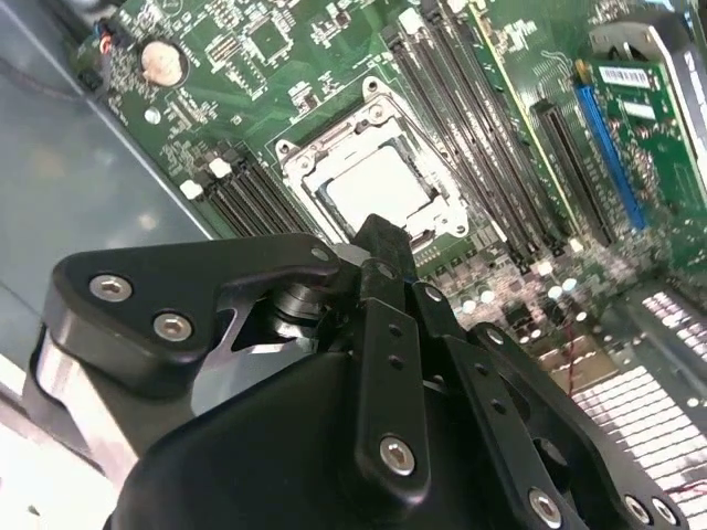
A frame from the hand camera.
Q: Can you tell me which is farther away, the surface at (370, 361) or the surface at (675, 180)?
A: The surface at (675, 180), I'd say.
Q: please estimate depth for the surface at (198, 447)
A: I'd say 6.0 cm.
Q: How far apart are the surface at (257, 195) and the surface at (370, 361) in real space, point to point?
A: Around 18.2 cm, point to point.
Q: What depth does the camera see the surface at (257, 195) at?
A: Maybe 24.7 cm.
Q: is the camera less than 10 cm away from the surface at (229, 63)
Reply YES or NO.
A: NO
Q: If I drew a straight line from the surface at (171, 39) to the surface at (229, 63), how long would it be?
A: They're about 3.0 cm apart.
